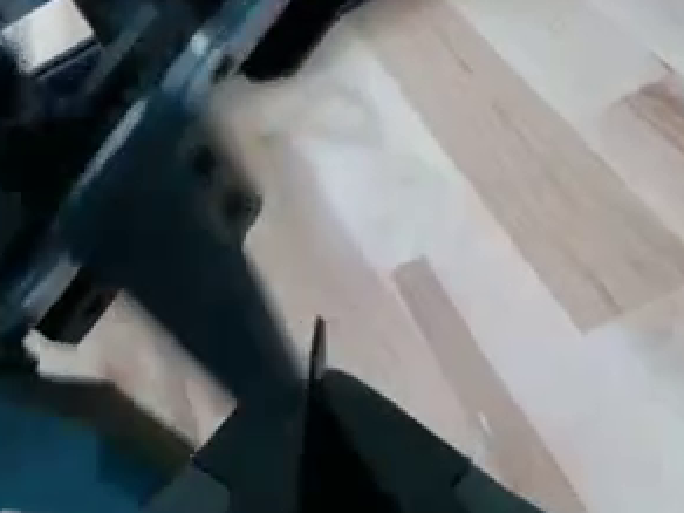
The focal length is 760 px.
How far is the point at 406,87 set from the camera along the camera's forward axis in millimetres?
345

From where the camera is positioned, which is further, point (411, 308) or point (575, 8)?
point (575, 8)

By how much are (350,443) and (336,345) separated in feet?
0.639

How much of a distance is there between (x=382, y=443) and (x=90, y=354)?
25.4 cm

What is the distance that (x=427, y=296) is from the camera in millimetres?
276

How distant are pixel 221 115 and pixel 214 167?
0.259 metres

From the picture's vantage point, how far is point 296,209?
321 mm

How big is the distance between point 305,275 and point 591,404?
0.374 feet

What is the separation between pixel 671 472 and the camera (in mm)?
217

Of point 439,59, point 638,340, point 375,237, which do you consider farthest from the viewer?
point 439,59

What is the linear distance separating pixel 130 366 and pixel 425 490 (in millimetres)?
247

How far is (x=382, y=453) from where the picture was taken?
77mm

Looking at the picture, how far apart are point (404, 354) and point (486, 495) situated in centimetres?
19.5

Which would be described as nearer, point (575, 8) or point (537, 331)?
point (537, 331)

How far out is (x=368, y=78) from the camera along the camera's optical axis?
356 mm

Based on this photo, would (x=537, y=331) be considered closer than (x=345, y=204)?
Yes

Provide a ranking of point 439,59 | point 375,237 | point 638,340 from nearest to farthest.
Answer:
1. point 638,340
2. point 375,237
3. point 439,59

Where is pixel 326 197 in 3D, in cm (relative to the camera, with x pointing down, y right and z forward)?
(-2.4, -0.8, 32.0)

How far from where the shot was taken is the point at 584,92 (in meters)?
0.310

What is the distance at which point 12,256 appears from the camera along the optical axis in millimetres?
109

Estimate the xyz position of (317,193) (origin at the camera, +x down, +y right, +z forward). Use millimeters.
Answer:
(-26, -11, 323)

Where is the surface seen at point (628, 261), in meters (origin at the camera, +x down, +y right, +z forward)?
(0.002, 0.091, 0.261)

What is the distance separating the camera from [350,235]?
303 millimetres
